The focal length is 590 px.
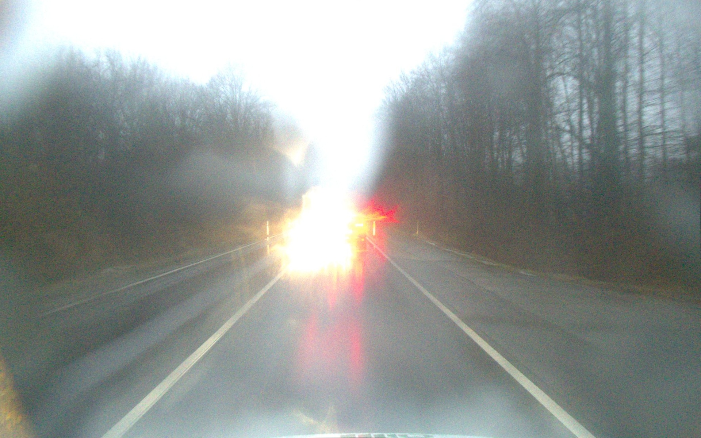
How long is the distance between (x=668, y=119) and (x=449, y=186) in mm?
33678

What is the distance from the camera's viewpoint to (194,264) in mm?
19437

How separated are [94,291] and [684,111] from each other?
52.0 ft

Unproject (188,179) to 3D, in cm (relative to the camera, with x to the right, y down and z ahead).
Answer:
(-1110, -226, 3905)

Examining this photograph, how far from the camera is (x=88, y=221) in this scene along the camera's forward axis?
23.6 metres

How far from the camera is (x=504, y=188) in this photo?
1387 inches

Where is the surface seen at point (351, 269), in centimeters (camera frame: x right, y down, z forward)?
(-20, 209, 2399)

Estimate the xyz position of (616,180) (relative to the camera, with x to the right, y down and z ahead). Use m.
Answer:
(10.45, -1.32, 23.66)

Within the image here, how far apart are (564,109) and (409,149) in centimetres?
3827

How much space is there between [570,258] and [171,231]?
71.6ft

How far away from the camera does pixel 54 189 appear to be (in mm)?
25683

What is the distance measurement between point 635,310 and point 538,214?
57.7 ft

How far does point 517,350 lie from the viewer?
701cm

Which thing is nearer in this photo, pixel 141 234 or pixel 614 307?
pixel 614 307

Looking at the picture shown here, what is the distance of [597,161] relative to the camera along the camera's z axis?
21.9 meters

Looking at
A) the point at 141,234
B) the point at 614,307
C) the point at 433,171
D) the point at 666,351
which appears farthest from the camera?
the point at 433,171

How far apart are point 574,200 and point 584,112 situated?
171 inches

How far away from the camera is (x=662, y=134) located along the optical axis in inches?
683

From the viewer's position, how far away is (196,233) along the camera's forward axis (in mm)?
44381

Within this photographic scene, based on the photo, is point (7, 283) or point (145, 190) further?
point (145, 190)

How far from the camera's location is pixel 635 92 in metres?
17.0

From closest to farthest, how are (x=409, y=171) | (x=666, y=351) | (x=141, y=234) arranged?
(x=666, y=351) → (x=141, y=234) → (x=409, y=171)

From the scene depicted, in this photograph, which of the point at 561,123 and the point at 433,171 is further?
the point at 433,171
